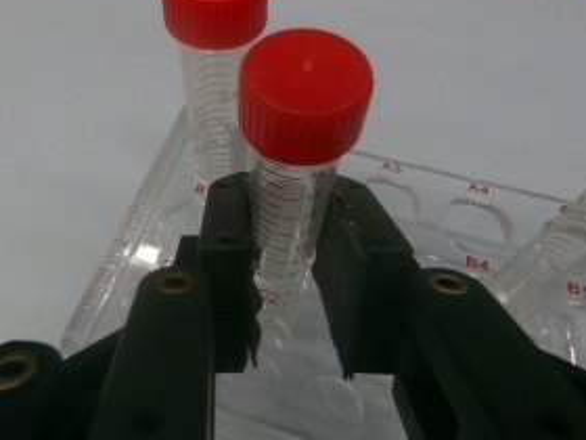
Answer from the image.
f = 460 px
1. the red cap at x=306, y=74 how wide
1.6 cm.
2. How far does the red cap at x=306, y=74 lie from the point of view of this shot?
5.6 cm.
